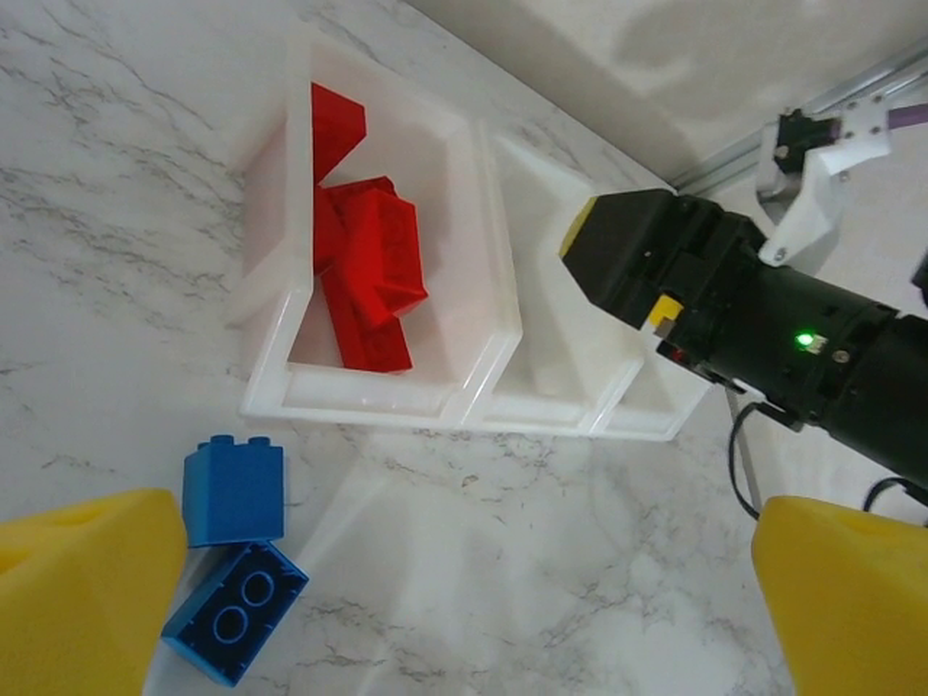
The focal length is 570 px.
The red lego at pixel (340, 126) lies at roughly 0.282m from the camera.
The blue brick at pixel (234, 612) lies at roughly 0.222m from the camera.
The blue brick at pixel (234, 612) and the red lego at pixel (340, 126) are 0.225m apart.
